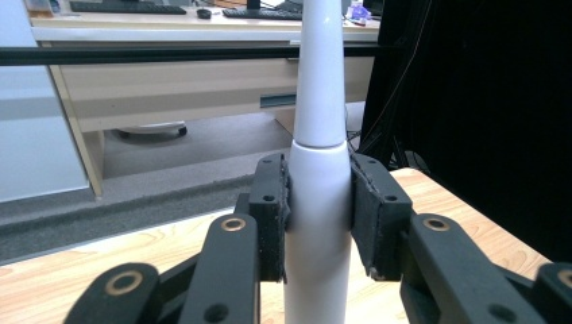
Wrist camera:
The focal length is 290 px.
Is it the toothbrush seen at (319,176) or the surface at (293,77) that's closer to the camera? The toothbrush seen at (319,176), it seems.
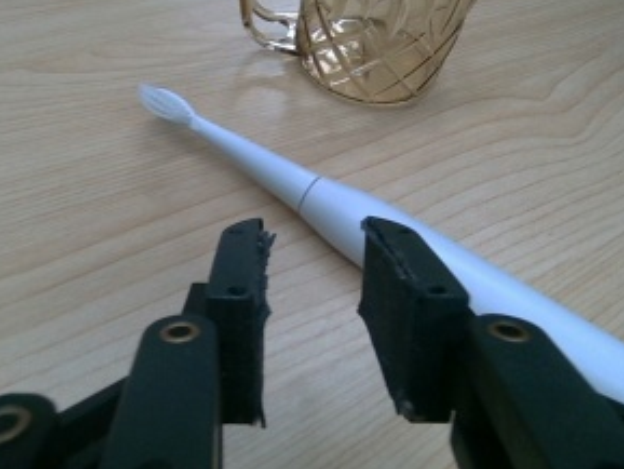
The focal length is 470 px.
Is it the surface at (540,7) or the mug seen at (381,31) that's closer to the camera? The mug seen at (381,31), it seems.
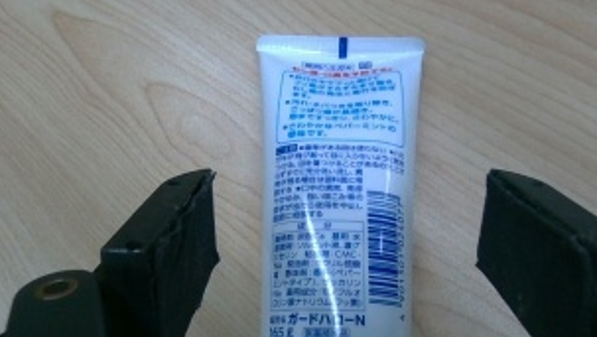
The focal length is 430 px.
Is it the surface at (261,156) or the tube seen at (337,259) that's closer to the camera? The tube seen at (337,259), it seems.
